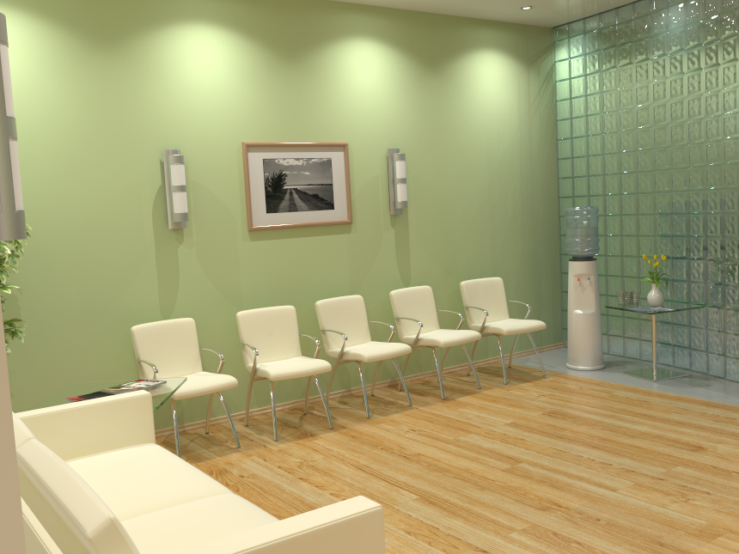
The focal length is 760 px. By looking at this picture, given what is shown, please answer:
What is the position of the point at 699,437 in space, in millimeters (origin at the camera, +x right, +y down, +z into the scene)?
(2150, 1047, 5026)

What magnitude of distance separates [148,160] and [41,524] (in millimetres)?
3712

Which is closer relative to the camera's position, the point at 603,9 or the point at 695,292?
the point at 695,292

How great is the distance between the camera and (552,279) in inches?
320

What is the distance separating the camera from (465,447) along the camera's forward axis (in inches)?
199

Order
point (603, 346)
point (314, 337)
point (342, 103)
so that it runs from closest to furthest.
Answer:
point (314, 337) < point (342, 103) < point (603, 346)

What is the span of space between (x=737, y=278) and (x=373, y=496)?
3.79 meters

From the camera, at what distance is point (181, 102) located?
5.64m

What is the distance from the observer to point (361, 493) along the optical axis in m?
4.33

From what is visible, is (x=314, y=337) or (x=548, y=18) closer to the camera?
(x=314, y=337)

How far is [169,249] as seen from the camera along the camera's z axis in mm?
5635

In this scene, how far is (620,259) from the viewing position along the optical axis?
296 inches

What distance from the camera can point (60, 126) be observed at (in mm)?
5143

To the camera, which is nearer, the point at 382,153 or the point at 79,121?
the point at 79,121

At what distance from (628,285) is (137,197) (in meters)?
4.68

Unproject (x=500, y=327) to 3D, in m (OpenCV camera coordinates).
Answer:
(1.15, 0.44, 6.71)

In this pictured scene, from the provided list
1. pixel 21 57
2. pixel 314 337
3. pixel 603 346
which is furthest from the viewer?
pixel 603 346

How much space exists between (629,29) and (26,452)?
6.54 m

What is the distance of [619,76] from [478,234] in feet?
6.52

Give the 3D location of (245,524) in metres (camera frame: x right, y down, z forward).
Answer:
(-0.44, 0.88, 2.69)

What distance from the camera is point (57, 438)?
3574mm

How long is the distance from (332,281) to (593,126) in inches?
125

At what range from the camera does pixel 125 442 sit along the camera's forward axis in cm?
377
